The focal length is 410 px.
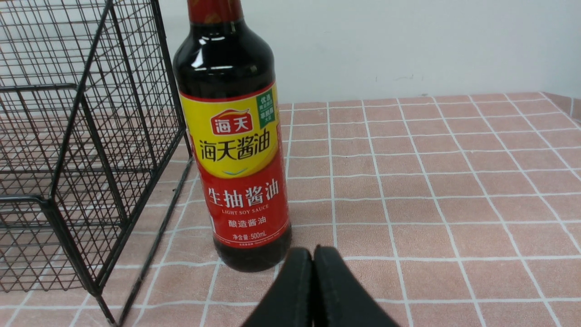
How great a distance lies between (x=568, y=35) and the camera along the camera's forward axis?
0.541 m

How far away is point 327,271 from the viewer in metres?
0.097

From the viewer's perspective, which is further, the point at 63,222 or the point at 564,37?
the point at 564,37

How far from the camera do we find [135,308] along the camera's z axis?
0.989 ft

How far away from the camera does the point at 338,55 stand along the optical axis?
56.6 cm

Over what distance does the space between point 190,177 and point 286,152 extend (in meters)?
0.112

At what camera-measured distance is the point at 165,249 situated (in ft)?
1.155

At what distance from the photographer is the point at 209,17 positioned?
219mm

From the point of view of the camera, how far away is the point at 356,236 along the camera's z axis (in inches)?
14.05

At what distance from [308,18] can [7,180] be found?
15.70 inches

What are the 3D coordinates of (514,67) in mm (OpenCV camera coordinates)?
(295, -142, 569)

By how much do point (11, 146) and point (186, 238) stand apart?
31.6 centimetres

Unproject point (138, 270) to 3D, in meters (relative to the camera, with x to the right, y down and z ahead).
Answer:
(-0.130, 0.080, 0.334)

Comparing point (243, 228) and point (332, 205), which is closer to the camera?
point (243, 228)

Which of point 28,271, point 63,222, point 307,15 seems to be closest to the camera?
point 63,222

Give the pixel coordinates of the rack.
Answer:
(82,150)

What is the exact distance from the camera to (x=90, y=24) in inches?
20.30

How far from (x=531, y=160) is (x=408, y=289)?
0.773ft
